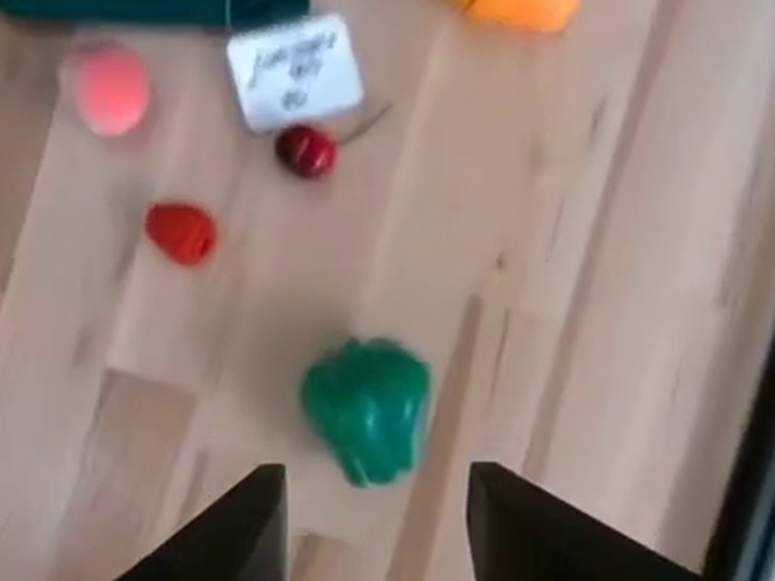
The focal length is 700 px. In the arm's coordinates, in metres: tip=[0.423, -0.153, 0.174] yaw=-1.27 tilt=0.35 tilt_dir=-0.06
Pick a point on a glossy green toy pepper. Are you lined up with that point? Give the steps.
Glossy green toy pepper: at (366, 384)
Going straight down, the gripper lands at: (291, 403)
Offset right in the picture ≈ 0.023 m
Offset up in the picture ≈ 0.010 m
Picture right, in the arm's axes = (cos(yaw), sin(yaw)) = (cos(-1.27), sin(-1.27)) = (0.296, -0.955)
Picture up, in the arm's axes = (-sin(yaw), cos(yaw)) = (0.955, 0.296)
Move = offset right × picture right + offset up × picture up = 0.023 × (0.296, -0.955) + 0.010 × (0.955, 0.296) = (0.016, -0.019) m
New position = tip + move = (0.423, -0.153) + (0.016, -0.019) = (0.439, -0.172) m
Length of the move = √(0.016² + (-0.019)²) = 0.025 m
Lined up (within 0.02 m)? 0.025 ≥ 0.02, so no
